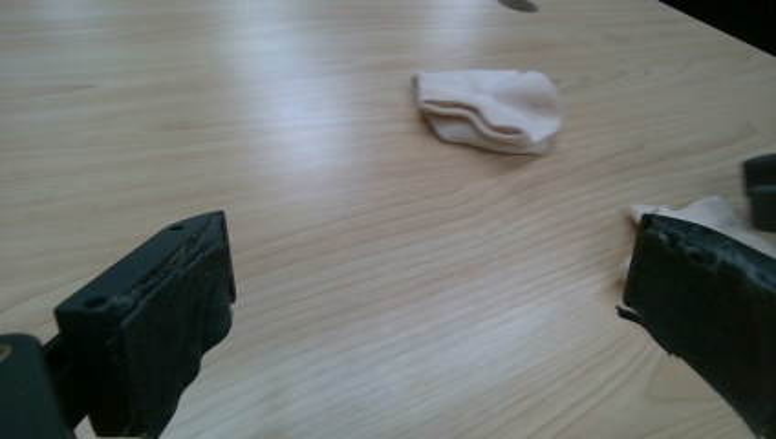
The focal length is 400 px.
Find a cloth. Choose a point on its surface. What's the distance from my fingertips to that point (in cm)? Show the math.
Where the fingertips would meet: pixel (422, 246), depth ≈ 11.4 cm
Cloth: pixel (489, 108), depth ≈ 24.5 cm
Ahead = object depth − fingertip depth = 24.5 − 11.4 = 13.1 cm
Right of the fingertips ≈ 5.3 cm
Down from the fingertips ≈ -7.6 cm
Distance = √(ahead² + right² + down²) = √(13.1² + 5.3² + (-7.6)²) = 16.0 cm
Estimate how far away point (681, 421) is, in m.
0.15
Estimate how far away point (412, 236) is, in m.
0.20
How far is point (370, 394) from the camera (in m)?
0.14
